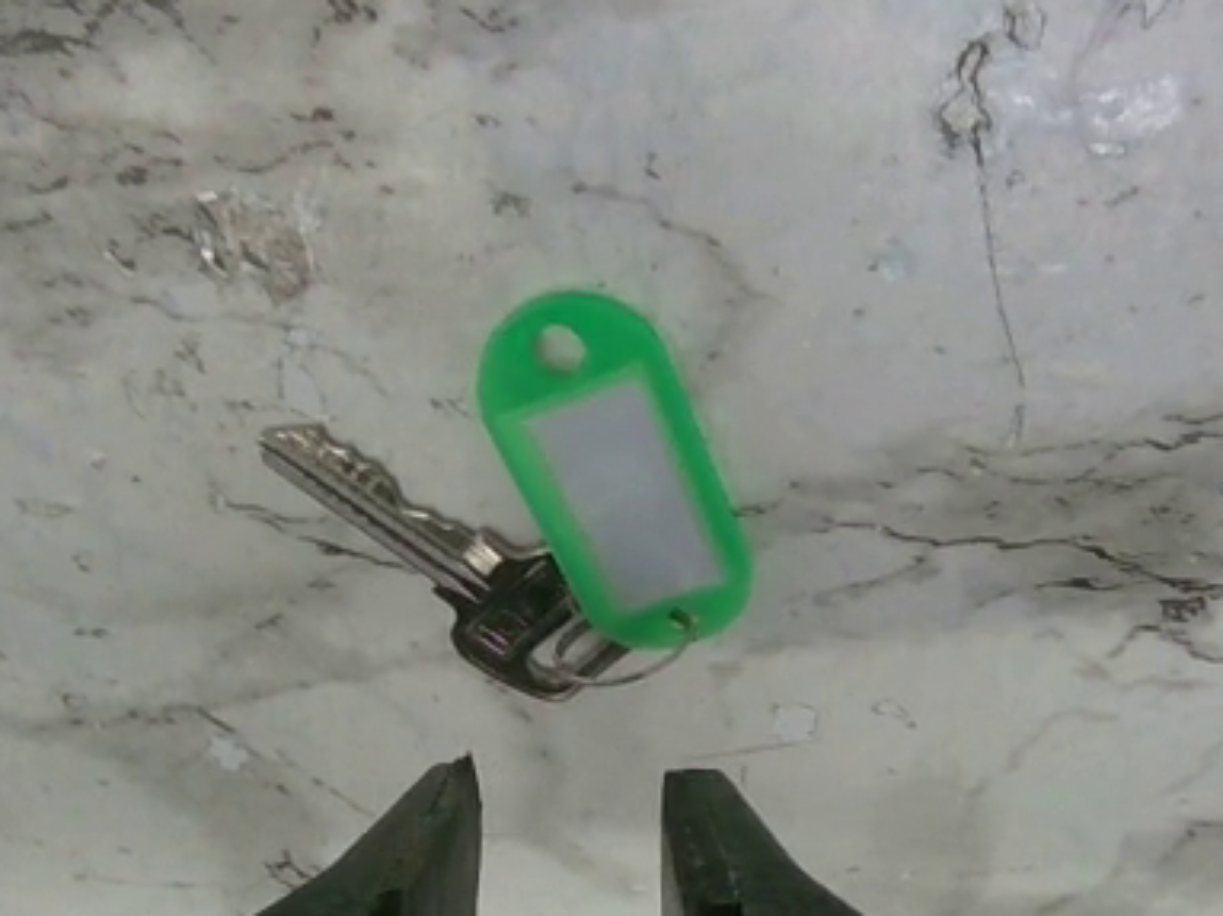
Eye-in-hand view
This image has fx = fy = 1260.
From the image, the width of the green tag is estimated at 2.2 centimeters.
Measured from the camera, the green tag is 14.1 centimeters away.
